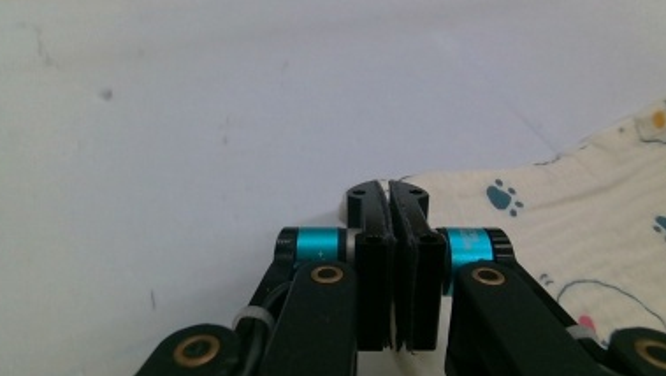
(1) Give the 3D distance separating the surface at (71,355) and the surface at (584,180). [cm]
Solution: 21.1 centimeters
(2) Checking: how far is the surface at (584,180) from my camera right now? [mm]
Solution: 177 millimeters
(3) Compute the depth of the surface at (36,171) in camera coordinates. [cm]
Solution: 14.3 centimeters
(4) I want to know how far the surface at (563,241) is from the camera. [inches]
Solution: 6.0 inches
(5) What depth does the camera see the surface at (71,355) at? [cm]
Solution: 10.7 centimeters
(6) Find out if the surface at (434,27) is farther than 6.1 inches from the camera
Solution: yes
